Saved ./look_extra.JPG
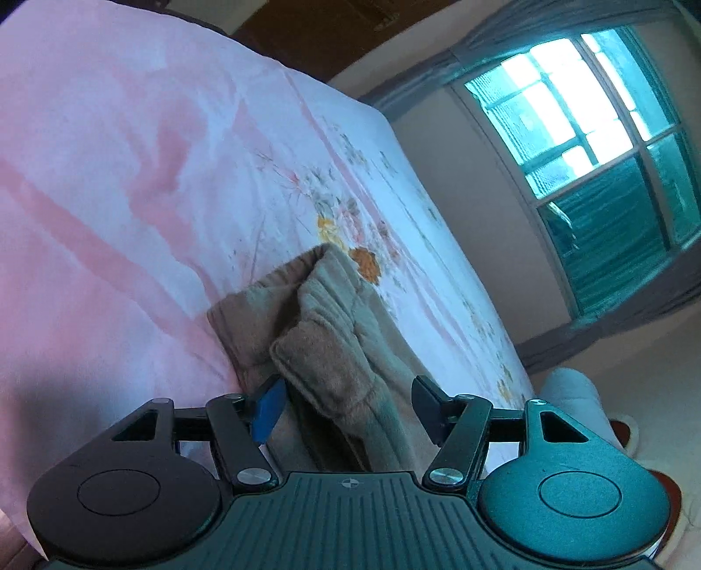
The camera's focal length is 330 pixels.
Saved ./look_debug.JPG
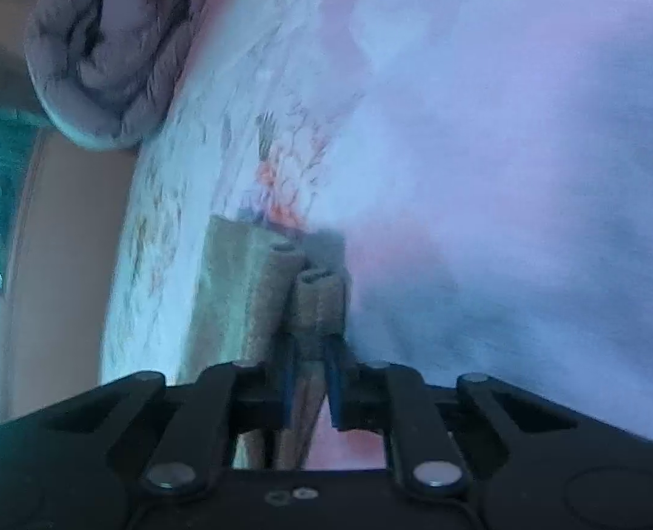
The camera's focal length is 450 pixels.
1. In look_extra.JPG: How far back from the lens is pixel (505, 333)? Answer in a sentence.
Pixel (505, 333) appears at a camera distance of 1.3 metres.
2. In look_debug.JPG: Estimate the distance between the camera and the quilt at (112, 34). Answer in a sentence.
Relative to the camera, the quilt at (112, 34) sits at a depth of 0.7 metres.
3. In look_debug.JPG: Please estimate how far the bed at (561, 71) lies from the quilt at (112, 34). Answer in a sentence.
Between the bed at (561, 71) and the quilt at (112, 34), the distance is 0.9 metres.
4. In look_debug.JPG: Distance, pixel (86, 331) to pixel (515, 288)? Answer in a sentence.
Pixel (86, 331) and pixel (515, 288) are 1.9 metres apart.
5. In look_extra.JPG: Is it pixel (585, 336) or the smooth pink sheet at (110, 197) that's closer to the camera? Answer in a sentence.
From the camera's viewpoint, the closer of pixel (585, 336) and the smooth pink sheet at (110, 197) is the smooth pink sheet at (110, 197).
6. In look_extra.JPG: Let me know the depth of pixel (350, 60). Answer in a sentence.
In camera coordinates, pixel (350, 60) has a depth of 1.4 metres.
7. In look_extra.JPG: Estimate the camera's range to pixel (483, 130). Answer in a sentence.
From the lens, pixel (483, 130) is about 1.4 metres away.
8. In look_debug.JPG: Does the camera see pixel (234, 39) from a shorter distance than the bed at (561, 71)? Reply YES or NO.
NO
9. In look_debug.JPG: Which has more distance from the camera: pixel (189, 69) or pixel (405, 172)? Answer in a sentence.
For pixel (405, 172) versus pixel (189, 69), the deeper object is pixel (189, 69).
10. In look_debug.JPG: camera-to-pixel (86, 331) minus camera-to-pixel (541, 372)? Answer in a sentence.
Pixel (86, 331) sits deeper in the scene than pixel (541, 372), by 1.6 metres.
